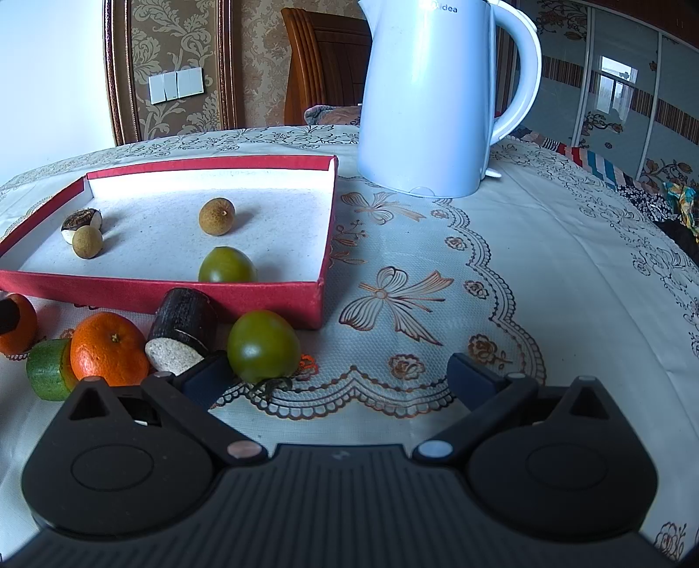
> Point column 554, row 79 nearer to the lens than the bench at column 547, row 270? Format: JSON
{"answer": false}
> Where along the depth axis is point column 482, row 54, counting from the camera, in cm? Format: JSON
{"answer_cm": 24.9}
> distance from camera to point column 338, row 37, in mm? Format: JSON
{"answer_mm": 1046}
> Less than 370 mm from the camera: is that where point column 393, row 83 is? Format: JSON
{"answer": true}
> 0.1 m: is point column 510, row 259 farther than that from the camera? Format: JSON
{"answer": true}
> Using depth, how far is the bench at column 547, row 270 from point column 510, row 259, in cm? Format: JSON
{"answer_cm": 3.3}
